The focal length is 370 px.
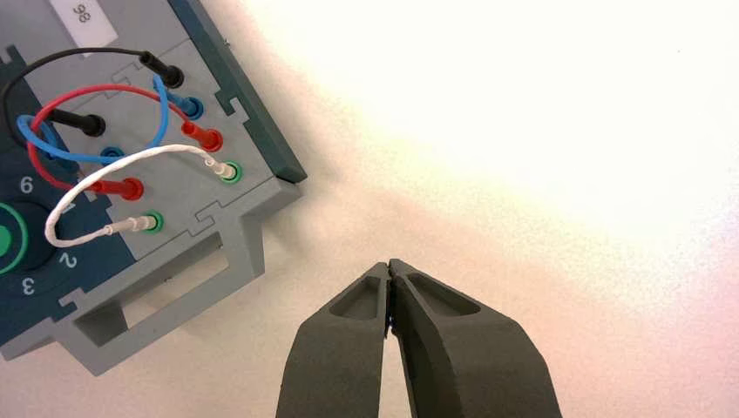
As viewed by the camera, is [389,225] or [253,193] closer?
[253,193]

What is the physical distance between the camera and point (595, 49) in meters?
0.309

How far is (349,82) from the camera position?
310 mm

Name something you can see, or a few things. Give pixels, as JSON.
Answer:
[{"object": "wires", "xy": [105, 166]}]

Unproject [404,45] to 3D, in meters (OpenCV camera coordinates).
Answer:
(0.034, -0.139, 0.310)

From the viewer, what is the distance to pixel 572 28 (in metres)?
0.310

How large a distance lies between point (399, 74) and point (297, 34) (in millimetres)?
92

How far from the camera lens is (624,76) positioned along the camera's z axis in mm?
309

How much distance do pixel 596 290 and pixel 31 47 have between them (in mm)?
441

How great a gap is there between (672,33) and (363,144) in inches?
10.85

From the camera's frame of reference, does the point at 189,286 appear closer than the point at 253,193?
No

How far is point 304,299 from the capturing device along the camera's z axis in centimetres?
30.8

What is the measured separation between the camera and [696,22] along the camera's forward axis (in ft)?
1.013

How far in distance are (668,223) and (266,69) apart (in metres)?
0.362

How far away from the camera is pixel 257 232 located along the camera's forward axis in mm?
245

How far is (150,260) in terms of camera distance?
0.742 ft

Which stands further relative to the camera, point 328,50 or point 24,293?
point 328,50

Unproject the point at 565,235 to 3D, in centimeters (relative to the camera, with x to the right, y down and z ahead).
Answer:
(16.8, 2.0, 30.8)
